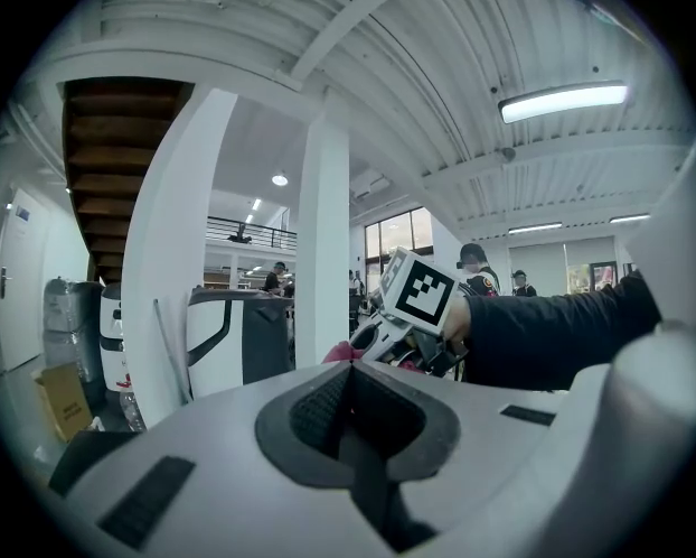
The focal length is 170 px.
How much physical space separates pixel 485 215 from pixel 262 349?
4320 millimetres

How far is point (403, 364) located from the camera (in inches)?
7.21

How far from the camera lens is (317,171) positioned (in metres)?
0.875

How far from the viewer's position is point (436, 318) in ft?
0.529

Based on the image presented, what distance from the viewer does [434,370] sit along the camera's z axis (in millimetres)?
188

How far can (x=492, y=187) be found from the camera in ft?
6.457

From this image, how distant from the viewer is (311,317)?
2.708 ft

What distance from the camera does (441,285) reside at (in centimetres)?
16.3

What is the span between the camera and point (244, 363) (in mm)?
935

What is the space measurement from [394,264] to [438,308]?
0.236ft

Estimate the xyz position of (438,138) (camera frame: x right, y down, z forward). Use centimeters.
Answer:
(95.3, -149.1, 135.8)

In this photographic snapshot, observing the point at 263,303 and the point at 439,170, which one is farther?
the point at 439,170

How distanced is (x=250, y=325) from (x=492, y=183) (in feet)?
11.199

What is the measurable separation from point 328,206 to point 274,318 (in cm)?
79.8

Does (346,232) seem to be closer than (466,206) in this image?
Yes

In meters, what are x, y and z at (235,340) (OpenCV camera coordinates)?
(-0.706, 0.385, 0.920)

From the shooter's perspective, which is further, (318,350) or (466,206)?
(466,206)

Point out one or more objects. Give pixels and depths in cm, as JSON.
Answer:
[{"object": "cloth", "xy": [341, 352], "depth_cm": 20.5}]
